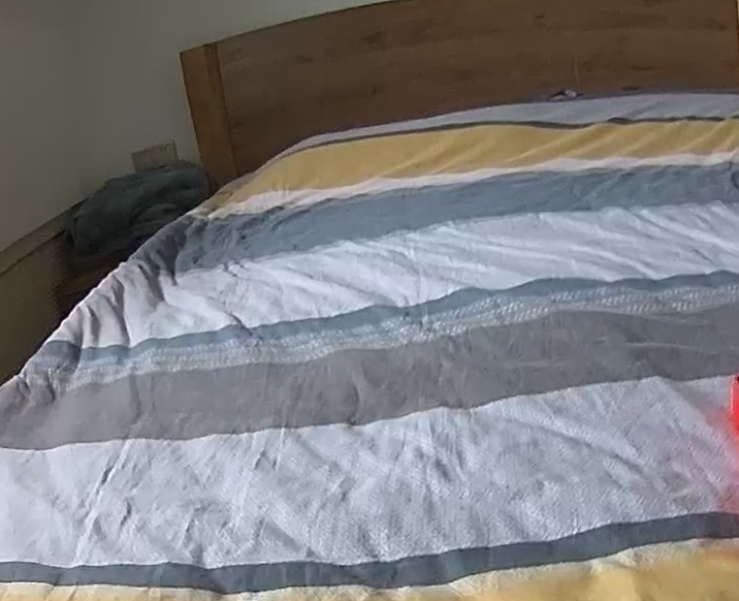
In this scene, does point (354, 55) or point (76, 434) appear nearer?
point (76, 434)

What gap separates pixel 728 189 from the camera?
1.12 meters

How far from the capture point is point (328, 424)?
1.947 feet

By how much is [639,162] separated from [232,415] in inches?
44.85

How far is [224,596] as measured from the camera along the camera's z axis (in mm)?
406

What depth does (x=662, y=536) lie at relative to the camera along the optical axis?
36.4cm

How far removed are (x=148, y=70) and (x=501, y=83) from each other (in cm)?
116.7

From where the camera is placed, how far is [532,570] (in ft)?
1.22

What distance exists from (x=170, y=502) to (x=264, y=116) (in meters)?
1.67

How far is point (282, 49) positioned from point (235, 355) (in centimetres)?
143.6

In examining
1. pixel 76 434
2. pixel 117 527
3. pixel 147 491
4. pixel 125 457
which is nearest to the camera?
pixel 117 527

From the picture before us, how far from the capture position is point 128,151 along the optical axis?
213.1cm

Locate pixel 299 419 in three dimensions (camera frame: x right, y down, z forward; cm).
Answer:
(-6.9, 11.4, 61.3)

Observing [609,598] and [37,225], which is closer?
[609,598]

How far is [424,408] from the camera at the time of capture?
1.917 feet

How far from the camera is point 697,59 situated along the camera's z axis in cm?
173.9

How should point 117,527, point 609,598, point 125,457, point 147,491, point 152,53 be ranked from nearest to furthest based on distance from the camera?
point 609,598, point 117,527, point 147,491, point 125,457, point 152,53

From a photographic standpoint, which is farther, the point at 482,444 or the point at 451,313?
the point at 451,313

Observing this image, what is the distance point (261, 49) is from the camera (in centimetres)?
192.4

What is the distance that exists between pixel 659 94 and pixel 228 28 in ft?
4.41

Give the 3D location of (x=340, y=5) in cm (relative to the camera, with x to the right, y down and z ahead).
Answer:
(-13.3, -94.4, 188.3)

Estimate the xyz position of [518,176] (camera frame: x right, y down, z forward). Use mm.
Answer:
(320, -285, 1383)

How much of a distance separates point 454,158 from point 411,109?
474mm
